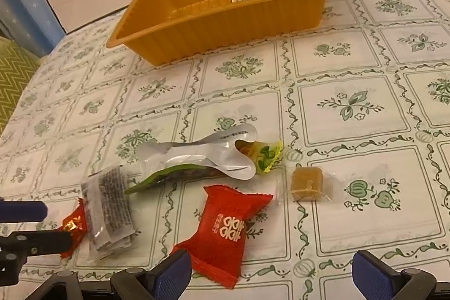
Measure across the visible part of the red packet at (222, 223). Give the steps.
Actual size ≈ 6.0 cm
Opposite edges: (200, 274), (237, 191)
Size in pixels = √((237 - 200)² + (274 - 191)²) = 91 px
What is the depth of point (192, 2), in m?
0.444
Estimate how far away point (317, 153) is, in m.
0.237
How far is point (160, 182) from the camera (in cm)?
25.5
